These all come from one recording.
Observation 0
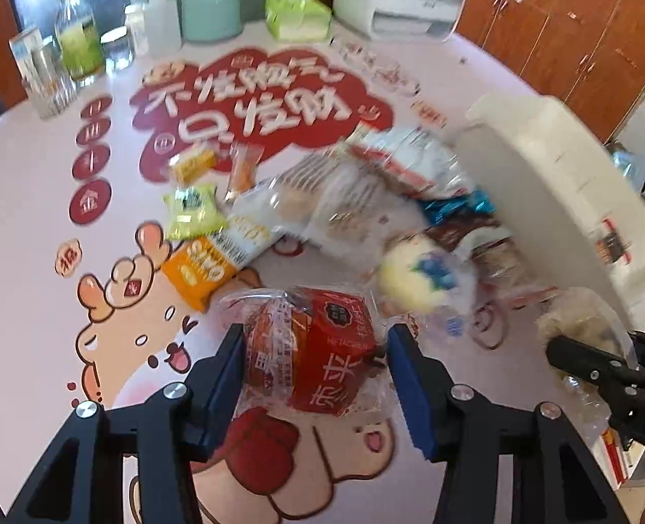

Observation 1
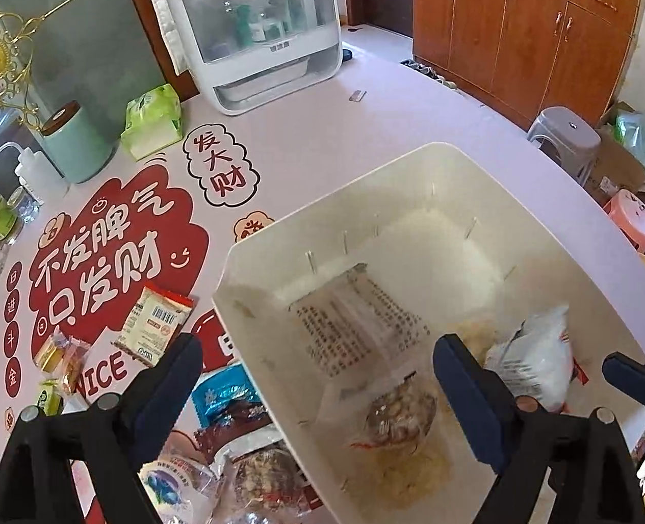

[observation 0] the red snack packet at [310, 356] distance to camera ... 10.0 cm
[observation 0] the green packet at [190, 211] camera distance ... 23.0 cm
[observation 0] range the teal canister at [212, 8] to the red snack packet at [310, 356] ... 56.1 cm
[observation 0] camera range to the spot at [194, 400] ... 7.1 cm
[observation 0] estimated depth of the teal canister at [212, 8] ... 37.5 cm
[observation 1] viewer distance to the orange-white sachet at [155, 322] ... 28.1 cm
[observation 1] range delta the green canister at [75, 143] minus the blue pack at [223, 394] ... 15.6 cm
